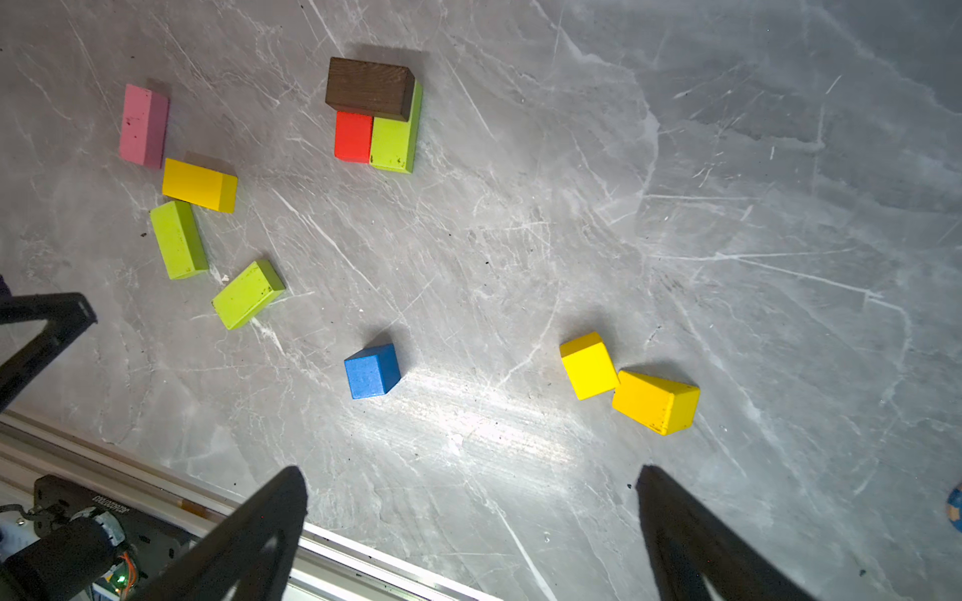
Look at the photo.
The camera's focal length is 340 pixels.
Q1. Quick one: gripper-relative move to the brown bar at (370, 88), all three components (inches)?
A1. Left: 2.6 inches; up: 3.9 inches; forward: 8.2 inches.

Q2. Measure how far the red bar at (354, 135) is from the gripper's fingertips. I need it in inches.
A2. Approximately 9.6 inches.

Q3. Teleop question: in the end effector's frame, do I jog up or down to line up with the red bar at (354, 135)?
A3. Up.

